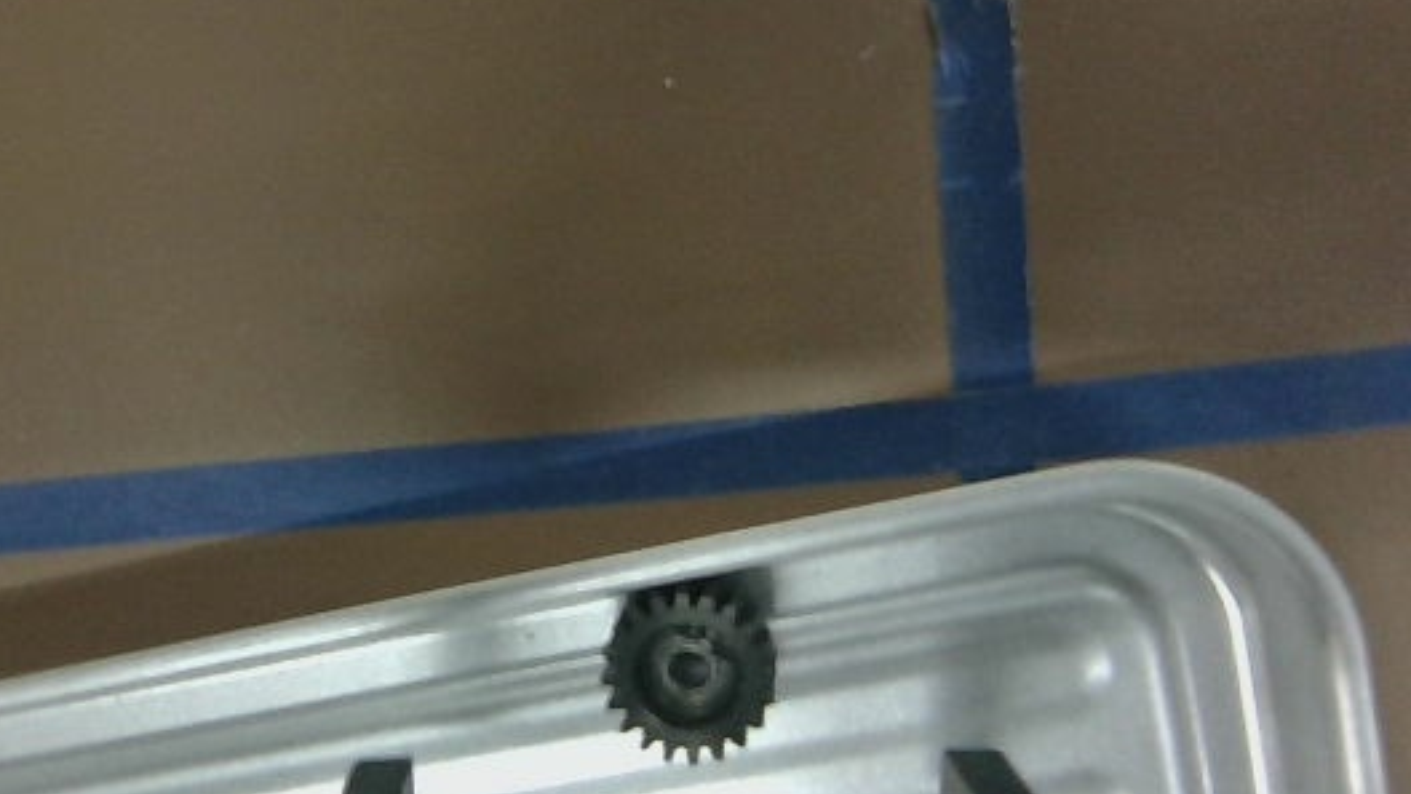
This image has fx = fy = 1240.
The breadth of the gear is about 21 mm.
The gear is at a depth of 158 mm.
